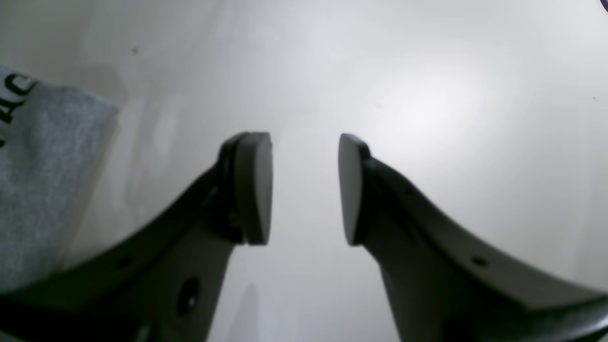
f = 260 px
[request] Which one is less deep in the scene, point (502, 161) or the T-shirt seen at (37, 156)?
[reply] The T-shirt seen at (37, 156)
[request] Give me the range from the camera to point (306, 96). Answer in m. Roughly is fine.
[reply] About 0.24 m
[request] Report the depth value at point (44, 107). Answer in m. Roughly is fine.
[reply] About 0.18 m
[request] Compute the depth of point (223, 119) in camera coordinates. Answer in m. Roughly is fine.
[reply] About 0.22 m
